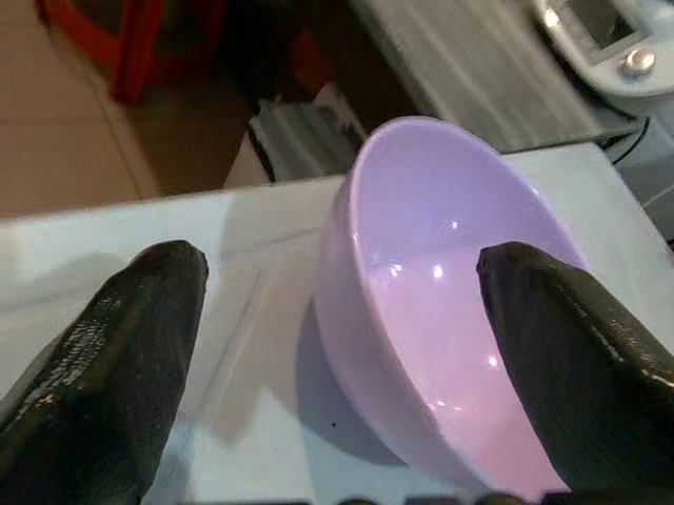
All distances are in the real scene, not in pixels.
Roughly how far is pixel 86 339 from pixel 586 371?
77 millimetres

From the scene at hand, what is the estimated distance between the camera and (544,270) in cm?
8.0

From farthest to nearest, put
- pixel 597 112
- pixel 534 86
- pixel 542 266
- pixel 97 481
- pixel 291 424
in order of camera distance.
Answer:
pixel 597 112
pixel 534 86
pixel 291 424
pixel 542 266
pixel 97 481

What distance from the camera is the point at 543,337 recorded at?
7.7 centimetres

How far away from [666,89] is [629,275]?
337mm

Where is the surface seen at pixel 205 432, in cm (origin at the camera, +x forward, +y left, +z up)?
(13.3, 4.0, -5.8)

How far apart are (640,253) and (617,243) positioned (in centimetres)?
4.3

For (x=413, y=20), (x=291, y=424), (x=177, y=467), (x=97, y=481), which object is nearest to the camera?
(x=97, y=481)

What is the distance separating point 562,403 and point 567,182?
1.192 ft

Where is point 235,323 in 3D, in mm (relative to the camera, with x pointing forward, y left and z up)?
(154, 36, -28)

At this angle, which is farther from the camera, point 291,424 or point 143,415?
point 291,424

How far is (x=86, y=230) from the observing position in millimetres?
141

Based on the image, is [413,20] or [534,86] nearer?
[413,20]

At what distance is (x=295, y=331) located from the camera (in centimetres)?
16.6

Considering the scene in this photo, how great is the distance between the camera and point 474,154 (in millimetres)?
178

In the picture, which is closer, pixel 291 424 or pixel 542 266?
pixel 542 266

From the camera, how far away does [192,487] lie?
124 millimetres

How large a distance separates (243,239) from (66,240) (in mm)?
61

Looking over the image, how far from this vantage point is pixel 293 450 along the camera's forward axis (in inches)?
5.70

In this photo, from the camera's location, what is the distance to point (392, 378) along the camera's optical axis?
0.10 metres

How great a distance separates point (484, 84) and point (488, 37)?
9.0 cm

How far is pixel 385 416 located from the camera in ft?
0.39

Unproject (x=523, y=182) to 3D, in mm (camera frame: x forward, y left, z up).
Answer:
(189, -84, 29)
